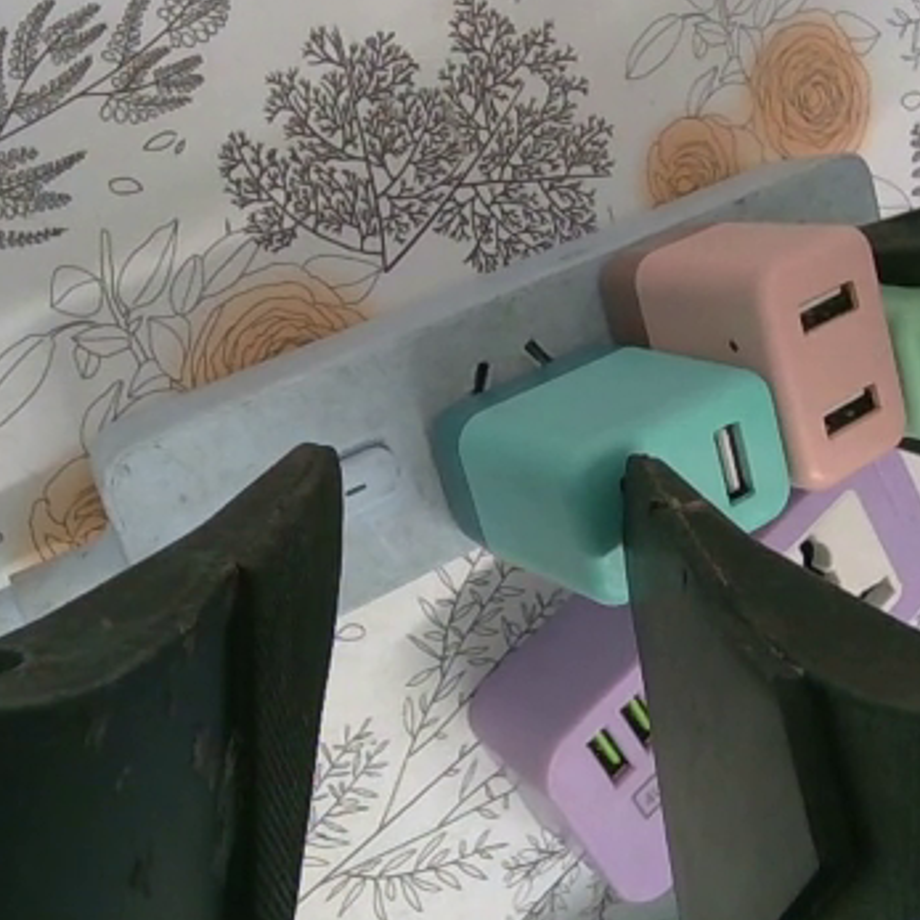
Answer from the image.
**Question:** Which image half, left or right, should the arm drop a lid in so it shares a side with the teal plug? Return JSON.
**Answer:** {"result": "right"}

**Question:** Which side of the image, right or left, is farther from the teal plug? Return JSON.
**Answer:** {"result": "left"}

